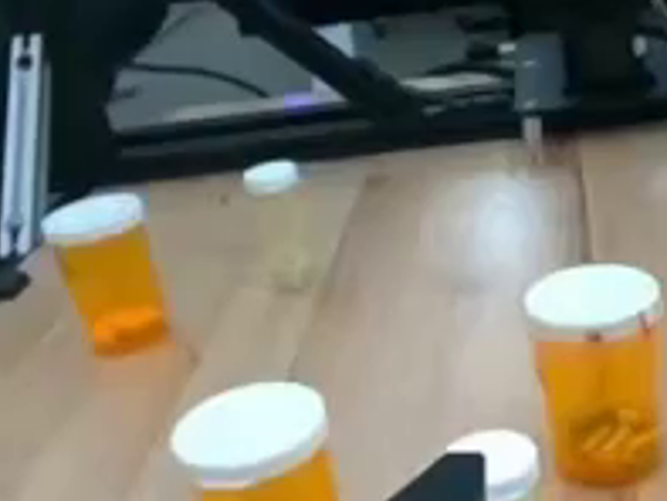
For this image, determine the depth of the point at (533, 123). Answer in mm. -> Roughly 697 mm
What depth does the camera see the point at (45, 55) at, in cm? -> Roughly 73.1 cm
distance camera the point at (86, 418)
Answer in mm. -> Roughly 482 mm
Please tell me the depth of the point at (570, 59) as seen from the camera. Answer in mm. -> Roughly 712 mm
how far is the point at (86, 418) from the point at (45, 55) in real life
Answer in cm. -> Roughly 32.3 cm
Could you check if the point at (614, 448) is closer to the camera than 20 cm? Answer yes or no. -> No
